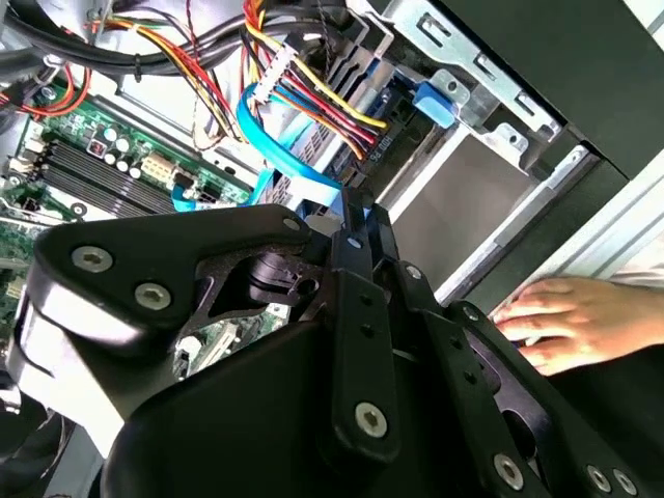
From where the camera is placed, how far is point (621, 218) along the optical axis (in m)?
0.393

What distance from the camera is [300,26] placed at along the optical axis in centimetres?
21.6

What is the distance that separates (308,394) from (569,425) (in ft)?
0.198

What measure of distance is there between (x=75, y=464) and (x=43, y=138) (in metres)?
0.251

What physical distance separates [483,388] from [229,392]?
51 mm

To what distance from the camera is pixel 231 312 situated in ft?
0.362

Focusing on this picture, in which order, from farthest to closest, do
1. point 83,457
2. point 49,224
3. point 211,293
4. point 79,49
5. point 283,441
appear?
point 83,457 → point 49,224 → point 79,49 → point 211,293 → point 283,441

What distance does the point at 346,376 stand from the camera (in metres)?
0.071

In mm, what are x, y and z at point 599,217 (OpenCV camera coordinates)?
(257, -28, 390)

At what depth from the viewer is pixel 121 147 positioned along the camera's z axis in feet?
0.924

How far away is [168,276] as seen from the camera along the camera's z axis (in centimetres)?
7.5

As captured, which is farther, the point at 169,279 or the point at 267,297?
the point at 267,297

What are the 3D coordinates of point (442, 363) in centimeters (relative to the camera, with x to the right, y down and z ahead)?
(2.3, 2.4, 8.6)

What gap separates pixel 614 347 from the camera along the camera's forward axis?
0.405m

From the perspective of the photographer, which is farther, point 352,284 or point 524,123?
point 524,123

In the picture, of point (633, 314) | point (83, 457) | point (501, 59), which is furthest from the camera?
point (633, 314)

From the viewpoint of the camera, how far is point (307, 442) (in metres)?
0.065

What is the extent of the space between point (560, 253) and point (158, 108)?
15.22 inches

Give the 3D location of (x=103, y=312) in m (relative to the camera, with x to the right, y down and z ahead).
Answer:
(-0.036, 0.011, 0.065)

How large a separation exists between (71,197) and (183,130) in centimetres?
10.0

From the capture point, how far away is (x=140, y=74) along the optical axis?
22.9 centimetres

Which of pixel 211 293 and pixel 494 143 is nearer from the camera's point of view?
pixel 211 293

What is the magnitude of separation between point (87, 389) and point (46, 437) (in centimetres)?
32.9
